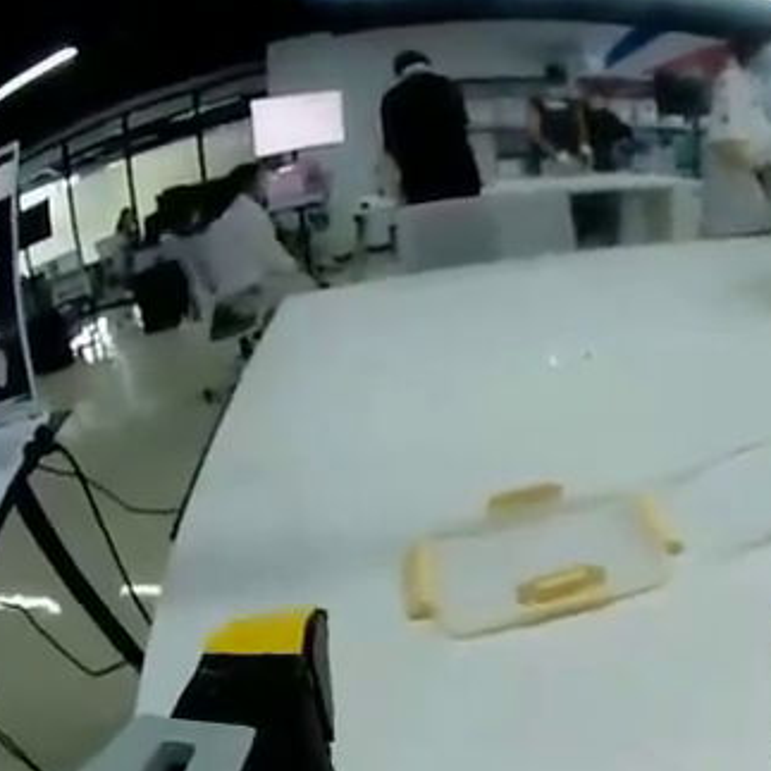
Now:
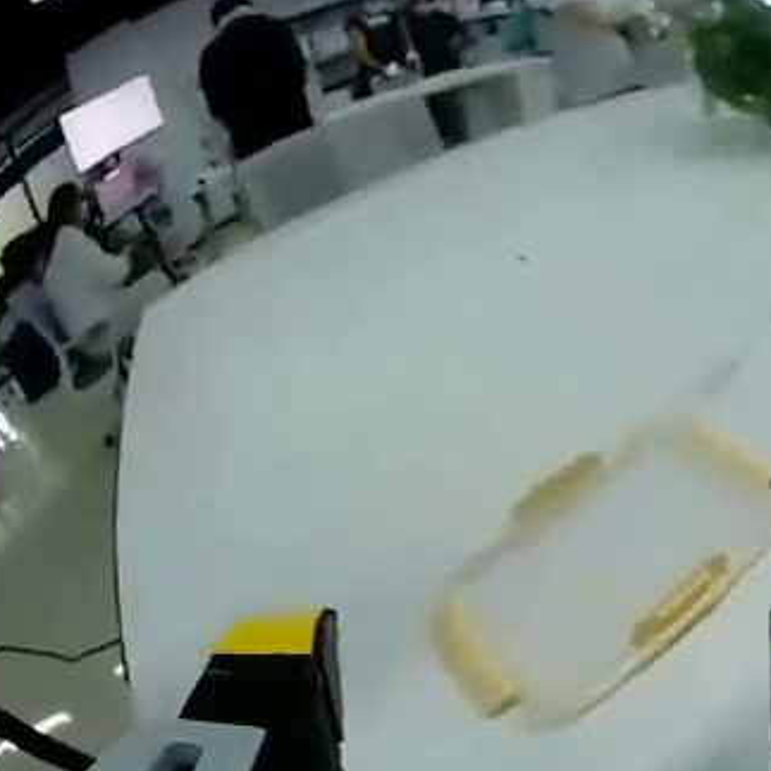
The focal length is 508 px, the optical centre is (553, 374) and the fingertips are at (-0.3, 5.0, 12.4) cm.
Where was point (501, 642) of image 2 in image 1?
[443, 578]
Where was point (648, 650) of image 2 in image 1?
[531, 611]
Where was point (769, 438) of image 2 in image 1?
[697, 521]
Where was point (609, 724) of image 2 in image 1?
[482, 649]
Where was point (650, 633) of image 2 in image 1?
[532, 598]
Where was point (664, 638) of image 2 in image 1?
[543, 608]
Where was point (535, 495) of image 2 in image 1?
[507, 496]
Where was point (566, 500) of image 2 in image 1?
[529, 511]
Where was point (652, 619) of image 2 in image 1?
[533, 586]
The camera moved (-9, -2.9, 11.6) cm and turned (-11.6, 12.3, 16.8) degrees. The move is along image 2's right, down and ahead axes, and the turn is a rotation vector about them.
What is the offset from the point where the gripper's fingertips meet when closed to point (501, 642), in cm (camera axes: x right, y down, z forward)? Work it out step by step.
Same point in image 1: (443, 578)
Lens distortion: significant, but it mostly cancels in the depth
Without the rotation = (443, 578) rotated by (11.6, -12.3, -16.8) degrees = (385, 513)
Disparity in y = 513 - 642 = -129 px
Pixels from centre = 513 - 374 = 139 px
Depth = (focal length · move down - pixels from centre · move ahead) / disparity = (508 · (-2.9) - 139 · 11.6) / (-129) = (-1473.2 - 1612.4) / (-129) = -3085.6 / (-129) = 23.9 cm
Right of the camera ≈ -2.7 cm
Down from the camera ≈ 14.1 cm
From the fingertips = (right, down, depth) - fingertips = (-2.7, 14.1, 23.9) - (-0.3, 5.0, 12.4) = (-2.4, 9.1, 11.5) cm
Between the fingers? no
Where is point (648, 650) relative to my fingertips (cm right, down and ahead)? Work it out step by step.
Same point in image 1: (531, 611)
Lens distortion: significant, but it mostly cancels in the depth
Without the rotation = (531, 611) rotated by (11.6, -12.3, -16.8) degrees = (478, 511)
Disparity in x = 478 - 648 = -170 px
Pixels from centre = 478 - 553 = -75 px
Depth = (focal length · move right - pixels from centre · move ahead) / disparity = (508 · (-9) - (-75) · 11.6) / (-170) = (-4572 - (-870)) / (-170) = -3702 / (-170) = 21.8 cm
Right of the camera ≈ 4.6 cm
Down from the camera ≈ 13.4 cm
From the fingertips = (right, down, depth) - fingertips = (4.6, 13.4, 21.8) - (-0.3, 5.0, 12.4) = (4.9, 8.4, 9.4) cm
Between the fingers? no
